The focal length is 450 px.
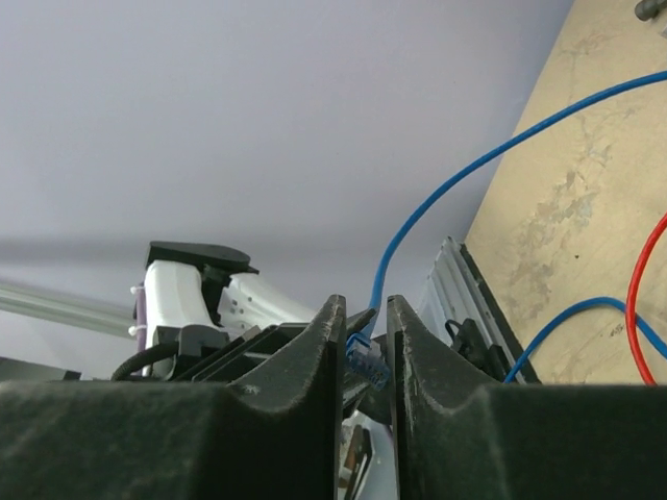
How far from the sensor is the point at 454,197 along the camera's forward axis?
0.688 metres

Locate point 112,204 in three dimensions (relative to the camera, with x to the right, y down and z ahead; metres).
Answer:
(-0.331, -0.068, 0.707)

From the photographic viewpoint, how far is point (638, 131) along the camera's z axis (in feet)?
1.179

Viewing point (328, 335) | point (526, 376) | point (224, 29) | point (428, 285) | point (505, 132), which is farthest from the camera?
point (428, 285)

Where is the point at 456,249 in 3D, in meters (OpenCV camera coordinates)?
(0.192, -0.001, 0.689)

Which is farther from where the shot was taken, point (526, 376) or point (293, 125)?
point (293, 125)

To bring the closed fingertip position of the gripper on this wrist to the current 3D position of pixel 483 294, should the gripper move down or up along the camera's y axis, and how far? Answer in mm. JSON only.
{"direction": "down", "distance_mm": 29}

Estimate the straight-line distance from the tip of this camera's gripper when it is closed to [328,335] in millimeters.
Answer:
29

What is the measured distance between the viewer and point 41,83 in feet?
2.068

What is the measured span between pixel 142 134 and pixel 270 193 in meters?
0.192

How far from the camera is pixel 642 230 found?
32.7 cm

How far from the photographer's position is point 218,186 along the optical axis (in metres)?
0.690

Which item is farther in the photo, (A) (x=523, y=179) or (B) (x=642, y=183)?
(A) (x=523, y=179)

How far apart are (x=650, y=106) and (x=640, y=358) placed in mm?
217

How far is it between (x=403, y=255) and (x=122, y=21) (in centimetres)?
50.5

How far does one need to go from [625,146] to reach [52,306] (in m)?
0.838

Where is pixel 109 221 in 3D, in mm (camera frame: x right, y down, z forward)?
(-340, -43, 721)

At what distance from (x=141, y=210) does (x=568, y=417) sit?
747mm

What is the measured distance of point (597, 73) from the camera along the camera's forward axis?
0.439 meters

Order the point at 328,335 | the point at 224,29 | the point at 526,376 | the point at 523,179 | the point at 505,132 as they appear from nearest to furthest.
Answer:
1. the point at 328,335
2. the point at 526,376
3. the point at 523,179
4. the point at 224,29
5. the point at 505,132

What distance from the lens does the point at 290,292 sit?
2.547 feet

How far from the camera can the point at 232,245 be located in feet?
2.414

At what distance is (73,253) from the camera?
0.749m

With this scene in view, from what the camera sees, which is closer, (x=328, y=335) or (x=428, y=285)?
(x=328, y=335)

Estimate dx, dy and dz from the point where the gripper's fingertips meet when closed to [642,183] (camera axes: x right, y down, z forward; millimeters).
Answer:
(236, -81, 193)

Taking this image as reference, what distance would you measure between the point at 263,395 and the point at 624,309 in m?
0.326

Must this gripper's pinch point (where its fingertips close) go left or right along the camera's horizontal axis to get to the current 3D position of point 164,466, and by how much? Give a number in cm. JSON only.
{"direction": "left", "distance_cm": 2.5}
